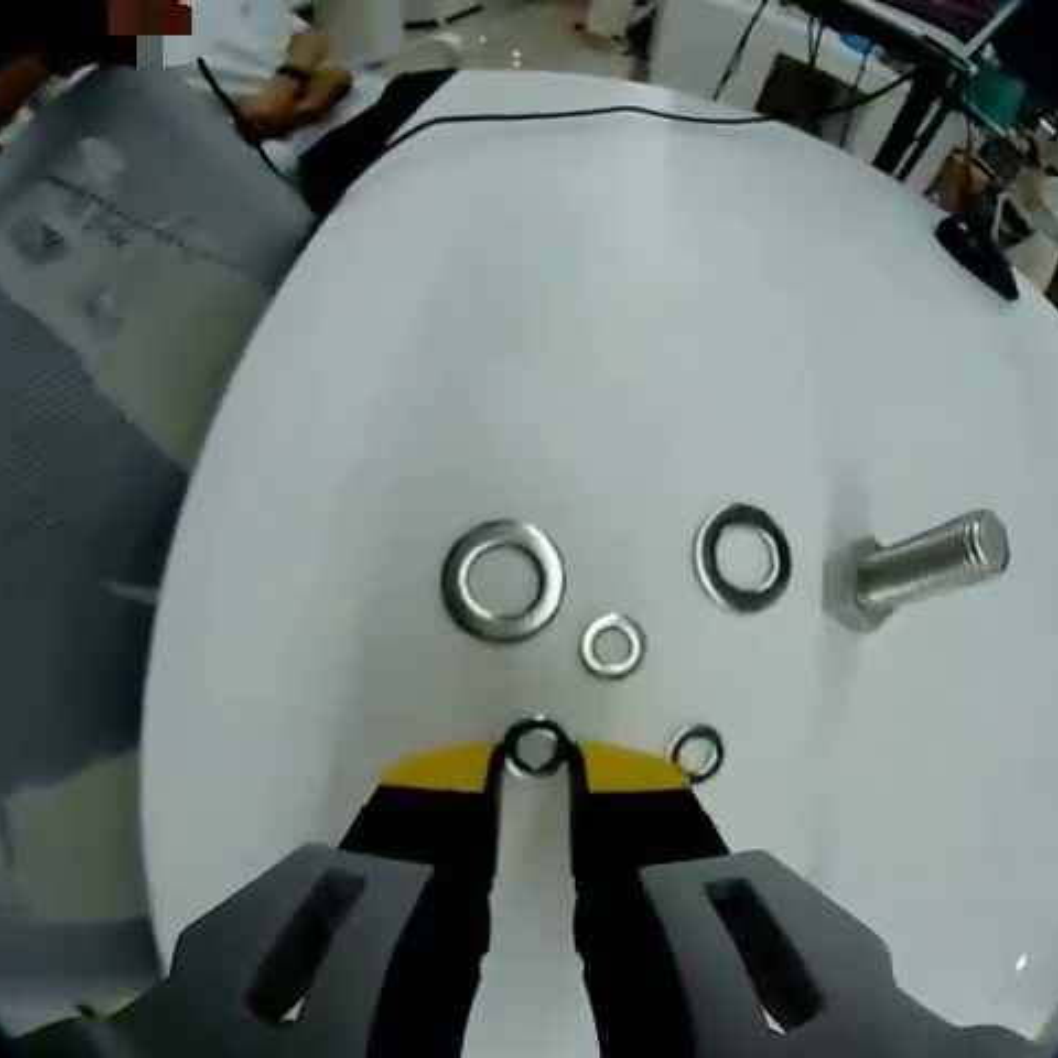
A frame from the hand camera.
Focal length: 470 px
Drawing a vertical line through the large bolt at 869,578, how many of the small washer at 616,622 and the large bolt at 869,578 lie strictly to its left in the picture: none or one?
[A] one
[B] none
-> A
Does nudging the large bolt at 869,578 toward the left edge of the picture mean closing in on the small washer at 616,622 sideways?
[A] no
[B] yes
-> B
